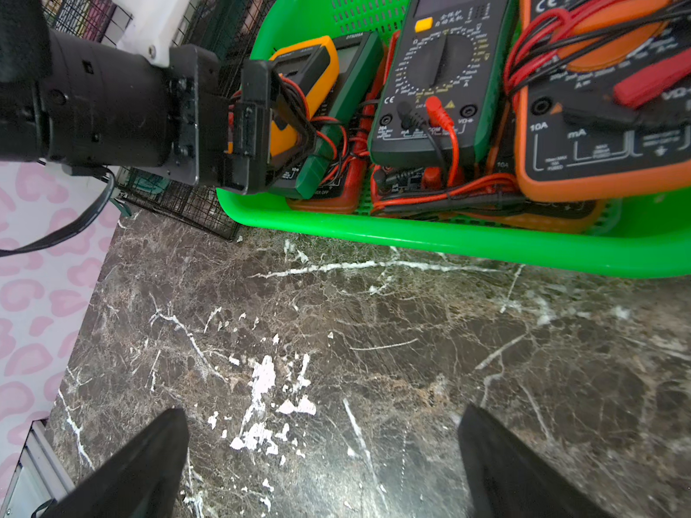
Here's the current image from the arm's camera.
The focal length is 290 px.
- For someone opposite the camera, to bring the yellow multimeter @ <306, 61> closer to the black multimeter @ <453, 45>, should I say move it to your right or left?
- Left.
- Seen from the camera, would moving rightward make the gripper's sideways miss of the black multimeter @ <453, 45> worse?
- No.
